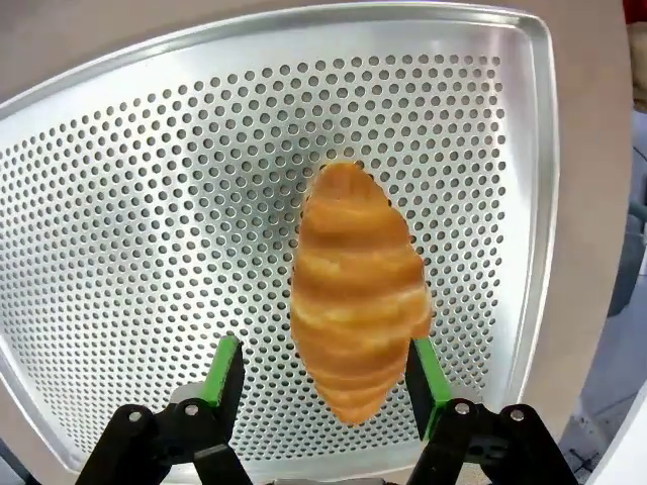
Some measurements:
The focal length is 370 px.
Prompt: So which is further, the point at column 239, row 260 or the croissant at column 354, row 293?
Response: the point at column 239, row 260

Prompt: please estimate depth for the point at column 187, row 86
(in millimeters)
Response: 151 mm

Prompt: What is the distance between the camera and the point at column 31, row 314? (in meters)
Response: 0.190 m

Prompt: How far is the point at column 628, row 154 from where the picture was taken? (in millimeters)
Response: 177 mm

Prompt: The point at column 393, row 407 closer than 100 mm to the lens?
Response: no

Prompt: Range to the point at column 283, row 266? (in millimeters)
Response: 188 mm

